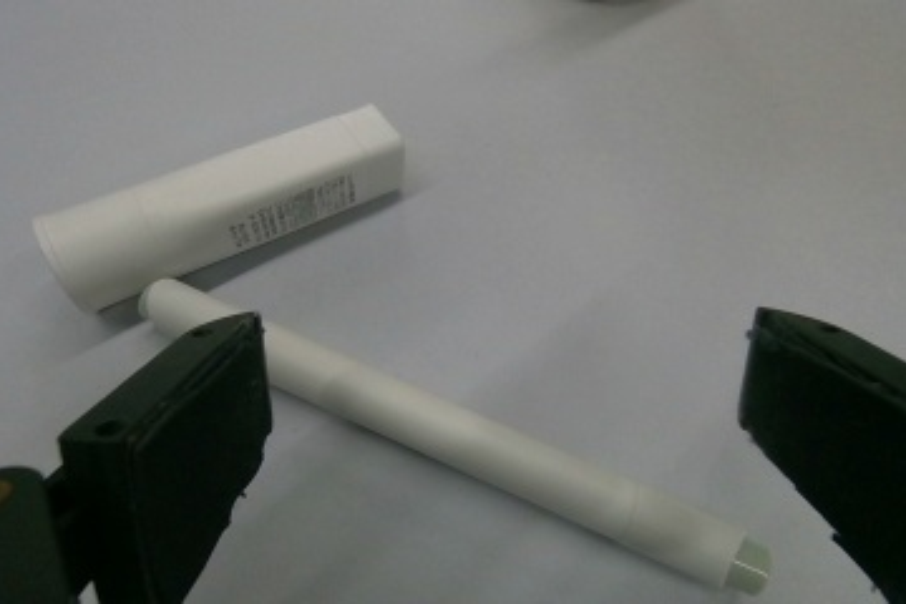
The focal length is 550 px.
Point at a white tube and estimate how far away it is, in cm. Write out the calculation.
Location: (152, 232)
Edges: (53, 268), (401, 150)
Span in pixels = √((401 - 53)² + (268 - 150)²) = 367 px
Physical span ≈ 8.7 cm
Distance from the camera = focal length · physical span / span in pixels = 550 · 8.7 / 367 = 13.0 cm
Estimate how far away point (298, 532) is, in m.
0.114
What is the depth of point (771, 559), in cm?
11.7
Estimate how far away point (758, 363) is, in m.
0.085
